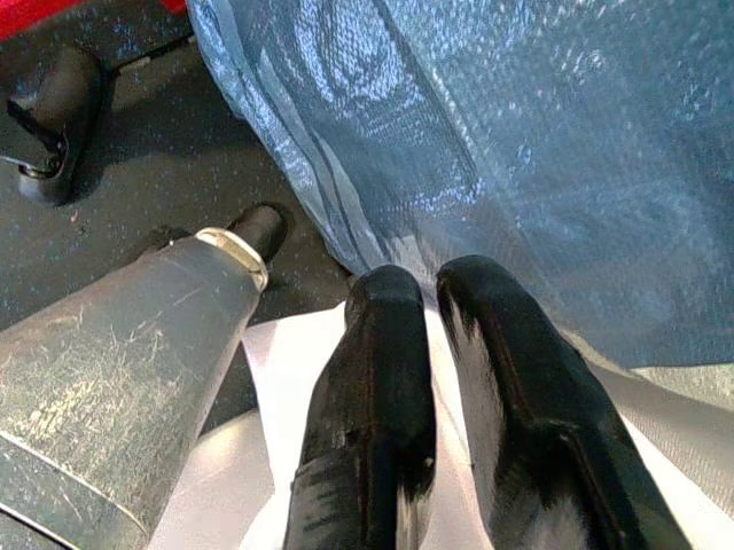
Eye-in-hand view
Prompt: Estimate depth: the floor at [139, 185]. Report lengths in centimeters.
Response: Approximately 61.4 cm.

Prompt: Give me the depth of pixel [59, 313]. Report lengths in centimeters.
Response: 16.0 cm or so.

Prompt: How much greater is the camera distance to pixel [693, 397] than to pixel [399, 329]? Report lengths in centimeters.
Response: The gap is 11.4 cm.

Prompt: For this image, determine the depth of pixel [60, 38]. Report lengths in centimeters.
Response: It's about 57.2 cm away.

